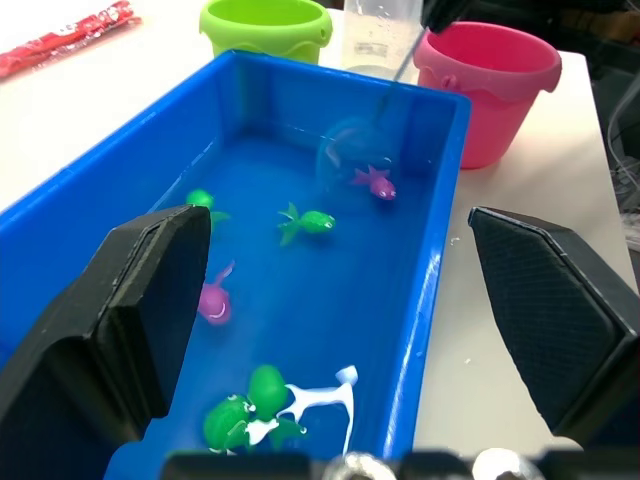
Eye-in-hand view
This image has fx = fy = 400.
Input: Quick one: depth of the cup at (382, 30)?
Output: Around 14.8 inches
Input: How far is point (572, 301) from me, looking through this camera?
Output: Around 2.5 inches
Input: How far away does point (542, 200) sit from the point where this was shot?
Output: Around 12.8 inches
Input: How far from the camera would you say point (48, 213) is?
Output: Around 7.2 inches
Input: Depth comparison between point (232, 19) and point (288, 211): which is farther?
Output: Point (232, 19)
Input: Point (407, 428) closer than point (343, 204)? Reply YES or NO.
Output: YES
